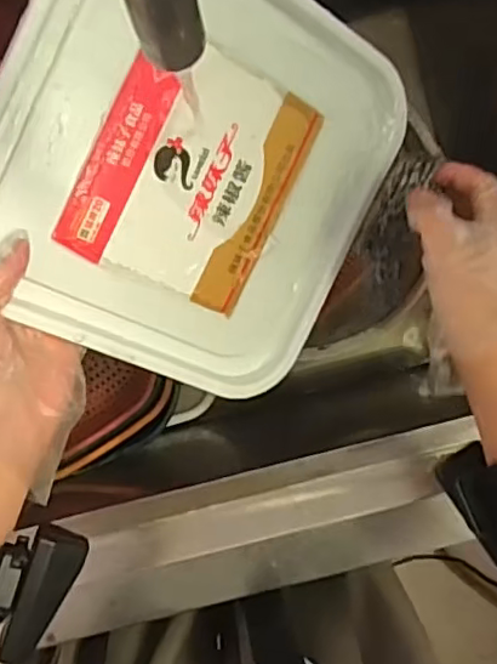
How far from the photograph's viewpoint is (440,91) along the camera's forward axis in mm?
700

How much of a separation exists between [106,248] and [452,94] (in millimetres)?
424

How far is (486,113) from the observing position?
2.161 ft

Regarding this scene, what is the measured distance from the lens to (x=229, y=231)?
45.8cm

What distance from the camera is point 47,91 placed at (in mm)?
390

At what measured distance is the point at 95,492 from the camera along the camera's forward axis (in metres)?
0.670

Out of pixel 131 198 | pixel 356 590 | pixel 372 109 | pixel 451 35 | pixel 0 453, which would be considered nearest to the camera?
pixel 0 453

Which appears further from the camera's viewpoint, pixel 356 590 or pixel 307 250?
pixel 356 590

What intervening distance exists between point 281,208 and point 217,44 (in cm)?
10.8

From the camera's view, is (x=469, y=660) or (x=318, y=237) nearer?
(x=318, y=237)

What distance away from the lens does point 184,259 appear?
0.449 metres

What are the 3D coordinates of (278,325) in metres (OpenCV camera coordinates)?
(0.020, -0.004, 0.493)

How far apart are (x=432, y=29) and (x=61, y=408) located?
0.523m

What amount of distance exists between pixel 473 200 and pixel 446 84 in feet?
1.029

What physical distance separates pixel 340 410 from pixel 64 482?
0.290 metres

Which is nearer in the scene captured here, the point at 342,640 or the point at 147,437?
the point at 342,640

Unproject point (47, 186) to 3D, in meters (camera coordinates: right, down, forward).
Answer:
(-0.113, -0.082, 0.404)

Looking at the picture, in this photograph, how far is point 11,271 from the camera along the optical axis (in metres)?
0.392

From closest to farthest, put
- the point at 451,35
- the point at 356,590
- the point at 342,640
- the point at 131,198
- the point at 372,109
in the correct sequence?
the point at 131,198 → the point at 372,109 → the point at 342,640 → the point at 356,590 → the point at 451,35

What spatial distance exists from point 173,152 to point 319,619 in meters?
0.359

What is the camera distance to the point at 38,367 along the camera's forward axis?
15.34 inches

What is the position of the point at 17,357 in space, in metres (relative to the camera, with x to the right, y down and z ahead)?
(-0.123, 0.013, 0.381)

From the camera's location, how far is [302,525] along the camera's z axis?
1.702ft
